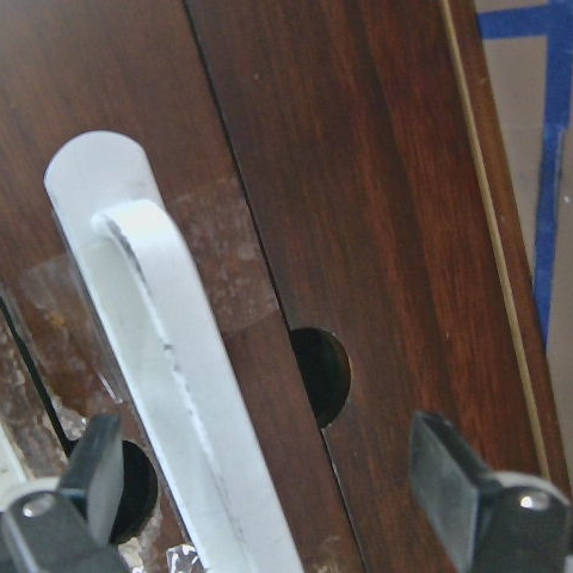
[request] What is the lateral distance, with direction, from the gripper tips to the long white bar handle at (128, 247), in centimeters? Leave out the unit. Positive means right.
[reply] -3.4
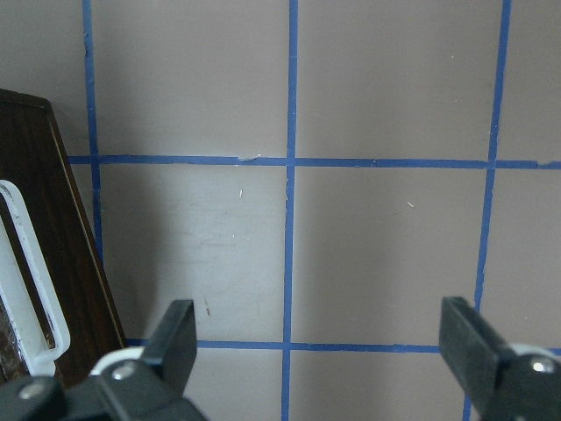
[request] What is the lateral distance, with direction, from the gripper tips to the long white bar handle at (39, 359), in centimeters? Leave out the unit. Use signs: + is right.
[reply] -22.9
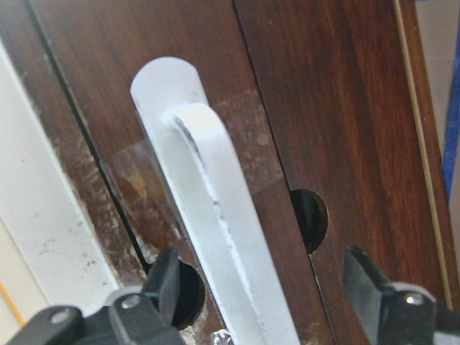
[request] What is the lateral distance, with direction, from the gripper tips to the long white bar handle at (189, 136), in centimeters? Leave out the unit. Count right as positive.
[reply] -2.7
